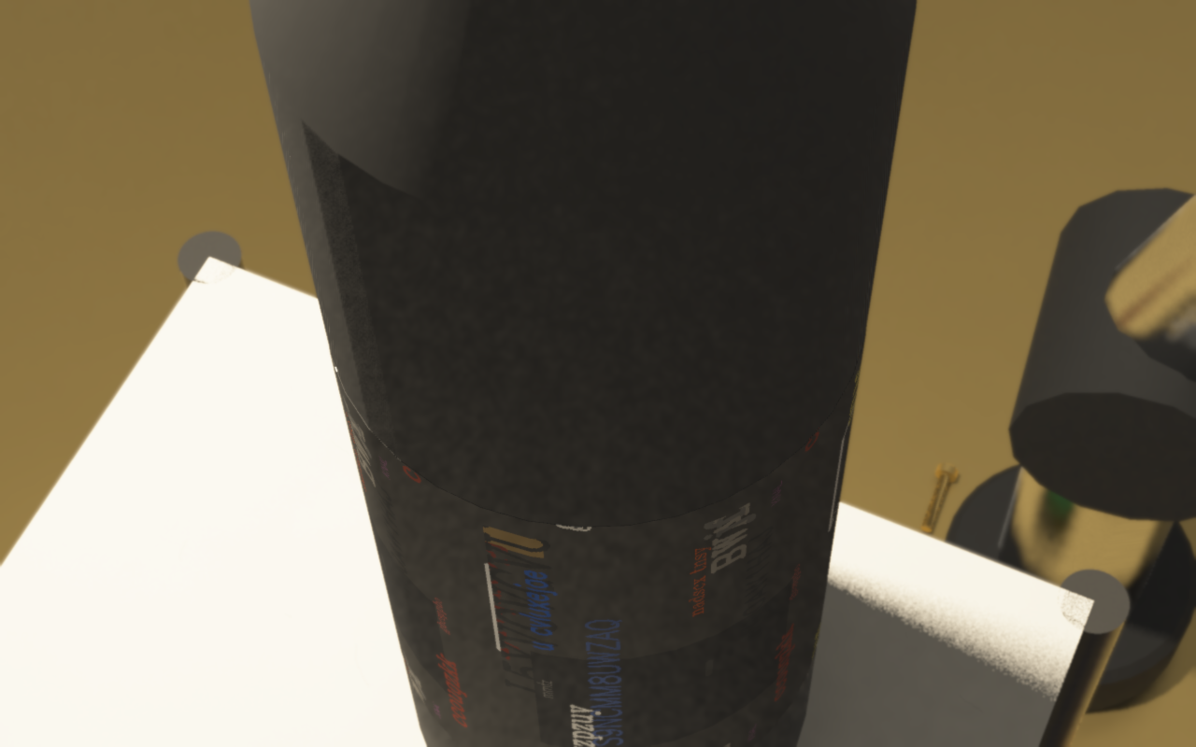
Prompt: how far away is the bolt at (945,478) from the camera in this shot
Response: 0.957 m

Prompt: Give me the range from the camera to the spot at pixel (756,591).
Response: 0.365 m

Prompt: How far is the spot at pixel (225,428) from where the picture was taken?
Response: 0.517 m

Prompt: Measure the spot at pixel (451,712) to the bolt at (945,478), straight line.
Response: 0.570 m

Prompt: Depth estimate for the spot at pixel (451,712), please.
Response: 0.417 m

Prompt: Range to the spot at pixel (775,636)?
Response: 0.390 m

